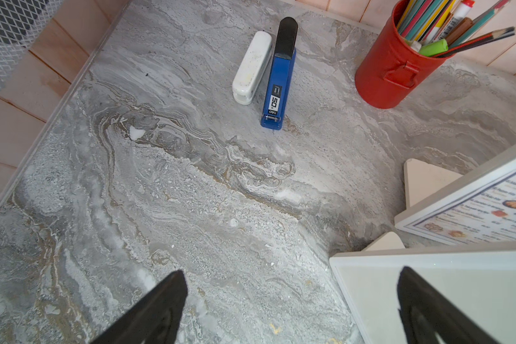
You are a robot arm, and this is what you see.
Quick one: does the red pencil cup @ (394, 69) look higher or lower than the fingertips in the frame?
In the frame, the red pencil cup @ (394, 69) appears higher than the fingertips.
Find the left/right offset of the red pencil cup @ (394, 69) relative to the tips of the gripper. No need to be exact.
For the red pencil cup @ (394, 69): 14 centimetres to the right.
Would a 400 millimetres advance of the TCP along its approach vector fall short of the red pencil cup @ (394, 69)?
Nope.
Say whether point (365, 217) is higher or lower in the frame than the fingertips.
In the frame, point (365, 217) appears higher than the fingertips.
